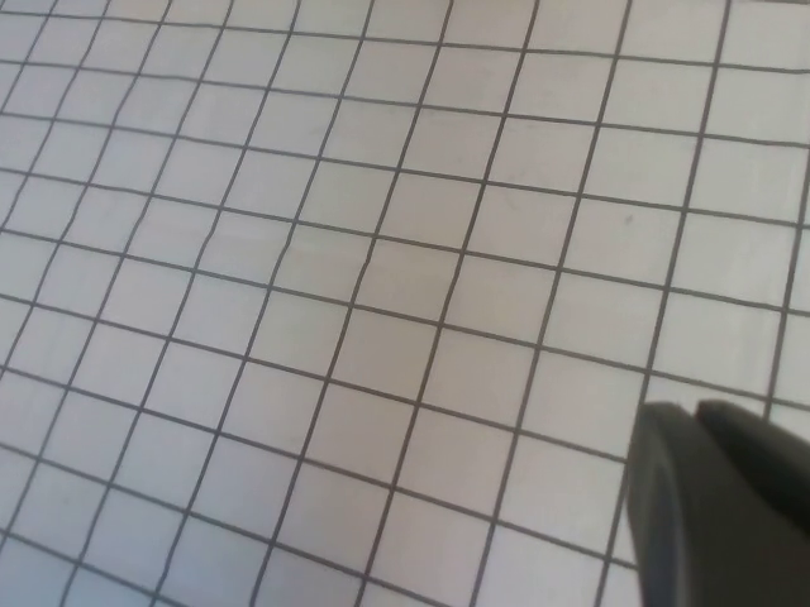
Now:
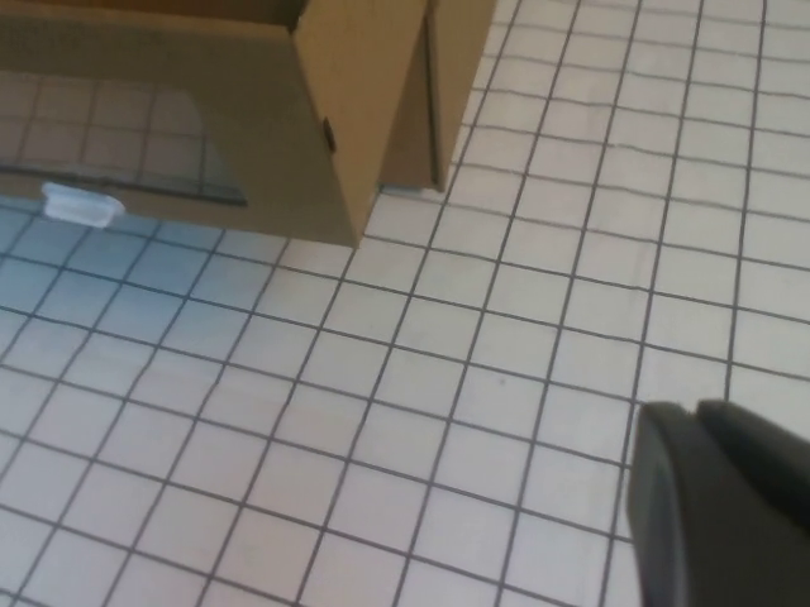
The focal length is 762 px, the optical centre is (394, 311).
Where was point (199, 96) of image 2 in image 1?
out of view
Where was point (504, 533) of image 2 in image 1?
[632, 401]
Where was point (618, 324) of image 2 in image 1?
[780, 126]
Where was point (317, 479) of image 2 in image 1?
[407, 349]
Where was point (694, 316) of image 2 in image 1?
out of view
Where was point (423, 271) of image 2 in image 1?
[518, 83]
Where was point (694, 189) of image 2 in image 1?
out of view
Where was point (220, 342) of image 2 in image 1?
[288, 196]
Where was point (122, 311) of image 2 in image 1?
[180, 170]
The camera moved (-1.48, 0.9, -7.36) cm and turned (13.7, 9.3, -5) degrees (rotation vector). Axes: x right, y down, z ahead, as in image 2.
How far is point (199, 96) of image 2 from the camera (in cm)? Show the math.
Same point in image 1: out of view, so can't triangulate
Depth ≈ 27.7 cm
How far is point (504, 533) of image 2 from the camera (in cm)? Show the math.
Same point in image 1: (632, 401)
Lens distortion: small
With the camera's turn undone = (632, 401) rotated by (-13.7, -9.3, 5) degrees = (495, 604)
Parallax in y = 604 - 533 = 71 px
Pixels from centre = 604 - 311 = 293 px
Depth = (focal length × move down - pixels from centre × move ahead) / parallax = (762 × 0.9 - 293 × (-7.36)) / 71 = (685.8 - (-2156.48)) / 71 = 2842.28 / 71 = 40.0 cm
